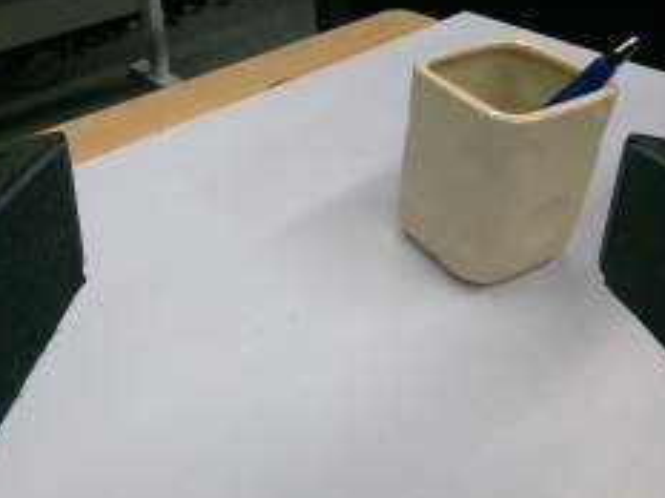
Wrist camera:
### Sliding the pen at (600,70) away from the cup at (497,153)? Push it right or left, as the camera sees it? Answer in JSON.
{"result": "right"}

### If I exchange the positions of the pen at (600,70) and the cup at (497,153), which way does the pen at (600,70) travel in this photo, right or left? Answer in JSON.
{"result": "left"}

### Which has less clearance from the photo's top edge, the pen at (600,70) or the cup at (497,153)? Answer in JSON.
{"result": "the pen"}

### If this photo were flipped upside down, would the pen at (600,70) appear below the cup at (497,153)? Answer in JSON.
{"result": "yes"}

